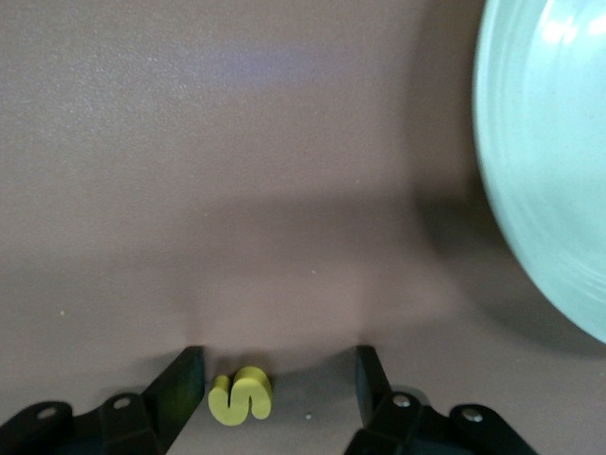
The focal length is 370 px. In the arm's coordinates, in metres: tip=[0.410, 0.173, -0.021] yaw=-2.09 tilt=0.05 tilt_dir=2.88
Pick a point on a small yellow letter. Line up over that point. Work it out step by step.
Small yellow letter: at (251, 391)
Going straight down, the gripper lands at: (281, 362)
Gap right in the picture ≈ -0.010 m
Gap up in the picture ≈ 0.000 m
Picture right, in the arm's axes = (cos(yaw), sin(yaw)) = (cos(-2.09), sin(-2.09)) = (-0.496, -0.868)
Picture up, in the arm's axes = (-sin(yaw), cos(yaw)) = (0.868, -0.496)
Move = gap right × picture right + gap up × picture up = -0.010 × (-0.496, -0.868) + 0.000 × (0.868, -0.496) = (0.005, 0.009) m
New position = tip + move = (0.410, 0.173) + (0.005, 0.009) = (0.415, 0.182) m
Distance to move = √(0.005² + 0.009²) = 0.010 m
Lined up already (within 0.02 m)? 0.010 < 0.02, so yes
